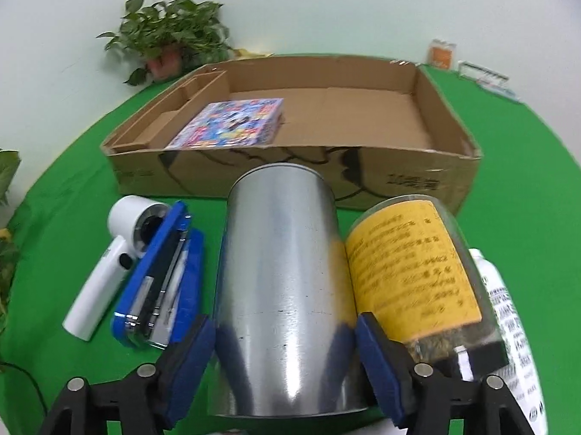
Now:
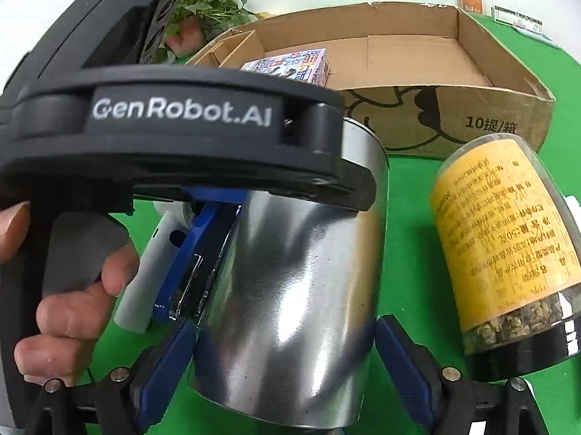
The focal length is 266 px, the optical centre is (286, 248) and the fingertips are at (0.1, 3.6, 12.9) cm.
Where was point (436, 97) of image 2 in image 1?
[359, 157]
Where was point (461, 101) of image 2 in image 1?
[384, 161]
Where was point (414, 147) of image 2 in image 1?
[339, 199]
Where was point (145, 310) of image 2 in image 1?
[90, 322]
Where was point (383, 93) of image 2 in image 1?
[312, 152]
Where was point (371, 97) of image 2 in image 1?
[301, 154]
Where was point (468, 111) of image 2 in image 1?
[391, 170]
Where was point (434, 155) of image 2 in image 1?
[356, 207]
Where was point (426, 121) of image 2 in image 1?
[350, 178]
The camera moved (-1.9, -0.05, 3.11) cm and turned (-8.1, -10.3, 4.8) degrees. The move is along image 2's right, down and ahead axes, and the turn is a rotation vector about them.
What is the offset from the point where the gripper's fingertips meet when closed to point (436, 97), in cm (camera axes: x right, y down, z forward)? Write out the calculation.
Match in image 1: (359, 157)
Lens distortion: too large to triangulate
Estimated depth: about 13.8 cm
Right of the camera: about 10.2 cm
Down from the camera: about -10.3 cm
From the fingertips = (right, down, depth) - fingertips = (10.2, -10.3, 13.8) - (0.1, 3.6, 12.9) = (10.1, -13.9, 0.9) cm
Would the fingertips close on that exact spot? no
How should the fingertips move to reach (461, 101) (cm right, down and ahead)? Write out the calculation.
Match in image 1: (384, 161)
Lens distortion: too large to triangulate
Estimated depth: about 13.1 cm
Right of the camera: about 12.0 cm
Down from the camera: about -10.0 cm
From the fingertips = (right, down, depth) - fingertips = (12.0, -10.0, 13.1) - (0.1, 3.6, 12.9) = (11.9, -13.6, 0.2) cm
Would the fingertips close on that exact spot? no
